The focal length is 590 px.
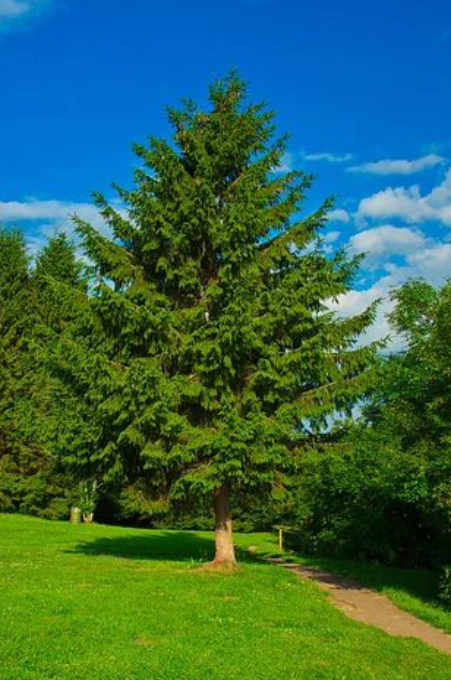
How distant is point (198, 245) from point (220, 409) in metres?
4.17

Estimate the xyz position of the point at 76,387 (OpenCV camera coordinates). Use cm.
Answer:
(-349, 112, 1382)

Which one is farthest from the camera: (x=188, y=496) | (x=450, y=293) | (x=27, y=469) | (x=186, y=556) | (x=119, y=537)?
(x=27, y=469)

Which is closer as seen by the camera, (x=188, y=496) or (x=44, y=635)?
(x=44, y=635)

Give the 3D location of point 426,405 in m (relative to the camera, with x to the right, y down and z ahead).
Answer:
(3.57, 1.16, 10.55)

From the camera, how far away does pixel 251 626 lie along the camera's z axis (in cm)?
864

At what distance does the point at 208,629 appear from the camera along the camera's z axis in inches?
324

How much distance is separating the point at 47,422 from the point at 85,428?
1430 mm

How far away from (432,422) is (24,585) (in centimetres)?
810

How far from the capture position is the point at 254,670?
260 inches

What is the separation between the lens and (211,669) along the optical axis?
6.54 metres

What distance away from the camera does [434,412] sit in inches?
419

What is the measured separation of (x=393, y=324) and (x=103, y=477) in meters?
24.8

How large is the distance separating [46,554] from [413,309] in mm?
11964

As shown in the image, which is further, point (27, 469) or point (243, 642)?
point (27, 469)

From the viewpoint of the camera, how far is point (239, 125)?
49.6 ft

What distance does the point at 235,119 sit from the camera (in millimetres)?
15202

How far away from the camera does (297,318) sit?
43.7ft

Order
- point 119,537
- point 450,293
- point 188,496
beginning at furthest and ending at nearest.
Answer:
point 119,537 → point 188,496 → point 450,293

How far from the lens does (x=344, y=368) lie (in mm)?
13456

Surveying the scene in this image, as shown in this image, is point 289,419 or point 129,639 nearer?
point 129,639

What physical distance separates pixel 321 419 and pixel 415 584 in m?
4.62

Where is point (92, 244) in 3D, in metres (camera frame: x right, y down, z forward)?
(-3.09, -2.23, 13.85)
